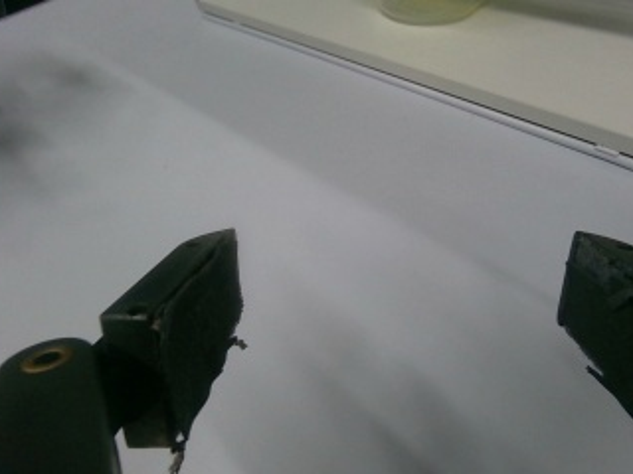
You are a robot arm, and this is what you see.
- the spot at (582, 413) or the spot at (139, 350) in front: spot at (139, 350)
- the spot at (236, 131) depth (from camera) (cm): 25.7
- the spot at (529, 218) depth (cm): 17.2
- the spot at (145, 453) depth value (cm): 14.1
